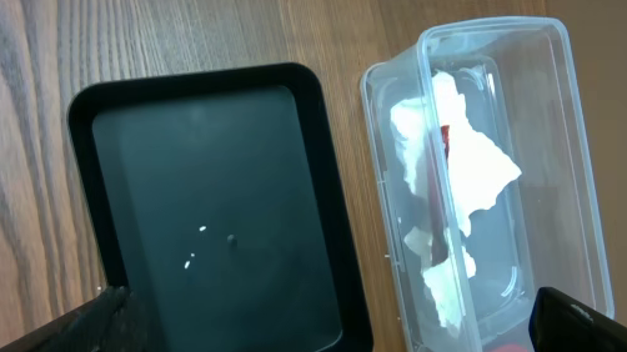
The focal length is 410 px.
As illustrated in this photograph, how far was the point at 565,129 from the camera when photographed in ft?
1.30

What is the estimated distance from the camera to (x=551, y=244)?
444 mm

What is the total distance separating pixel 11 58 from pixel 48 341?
0.31 m

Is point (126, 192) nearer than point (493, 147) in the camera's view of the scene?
Yes

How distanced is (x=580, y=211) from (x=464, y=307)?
0.19 m

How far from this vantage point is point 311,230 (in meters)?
0.38

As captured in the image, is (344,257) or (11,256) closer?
(11,256)

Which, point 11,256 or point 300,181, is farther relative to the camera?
point 300,181

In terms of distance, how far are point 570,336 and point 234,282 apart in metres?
0.31

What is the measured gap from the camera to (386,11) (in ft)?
1.38

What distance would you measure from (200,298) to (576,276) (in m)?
0.38

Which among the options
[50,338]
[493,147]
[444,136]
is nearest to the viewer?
[50,338]

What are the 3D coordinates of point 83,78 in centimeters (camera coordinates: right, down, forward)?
(-17.4, -7.5, 31.4)

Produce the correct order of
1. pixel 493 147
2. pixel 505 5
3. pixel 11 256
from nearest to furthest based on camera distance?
pixel 11 256 < pixel 493 147 < pixel 505 5

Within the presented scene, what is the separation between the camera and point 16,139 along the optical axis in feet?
0.98

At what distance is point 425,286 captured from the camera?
392 millimetres

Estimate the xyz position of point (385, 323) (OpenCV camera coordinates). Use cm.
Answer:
(7.3, 15.0, 41.0)

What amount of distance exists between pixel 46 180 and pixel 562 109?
18.21 inches

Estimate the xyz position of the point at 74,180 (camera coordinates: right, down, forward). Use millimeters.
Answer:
(-177, 3, 311)

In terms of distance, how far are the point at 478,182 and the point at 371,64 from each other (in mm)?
174

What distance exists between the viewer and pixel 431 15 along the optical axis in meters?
0.44

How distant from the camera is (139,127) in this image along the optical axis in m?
0.33

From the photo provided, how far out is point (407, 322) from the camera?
0.42 metres
